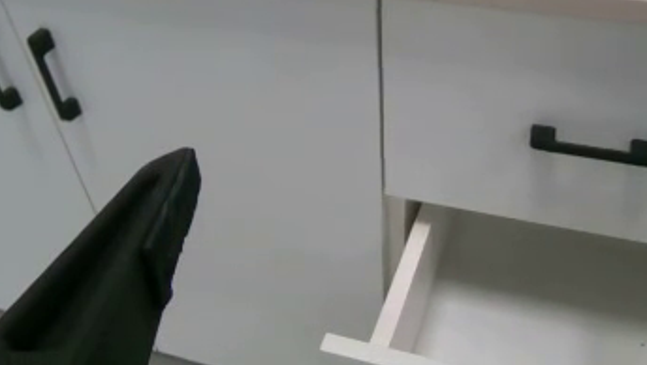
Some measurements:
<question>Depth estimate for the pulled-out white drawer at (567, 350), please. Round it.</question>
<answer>Somewhere near 25 in.</answer>
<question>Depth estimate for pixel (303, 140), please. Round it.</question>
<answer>Somewhere near 23 in.</answer>
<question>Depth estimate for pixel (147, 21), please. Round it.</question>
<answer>Somewhere near 22 in.</answer>
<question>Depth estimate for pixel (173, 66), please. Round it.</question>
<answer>Somewhere near 23 in.</answer>
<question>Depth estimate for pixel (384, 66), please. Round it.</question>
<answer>Somewhere near 20 in.</answer>
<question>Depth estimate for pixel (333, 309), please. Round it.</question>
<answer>Somewhere near 29 in.</answer>
